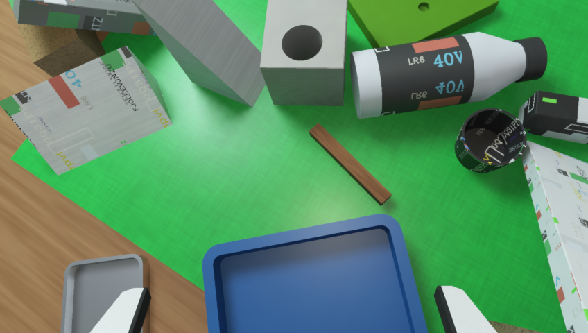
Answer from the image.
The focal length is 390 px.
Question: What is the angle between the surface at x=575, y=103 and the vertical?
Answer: 90 degrees

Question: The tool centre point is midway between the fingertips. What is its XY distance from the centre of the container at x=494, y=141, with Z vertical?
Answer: 155 mm

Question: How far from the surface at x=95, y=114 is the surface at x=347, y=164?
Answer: 201 mm

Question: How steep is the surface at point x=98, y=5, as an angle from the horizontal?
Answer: 44 degrees

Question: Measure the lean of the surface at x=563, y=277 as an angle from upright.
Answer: 0 degrees

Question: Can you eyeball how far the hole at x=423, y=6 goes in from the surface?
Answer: 5 mm

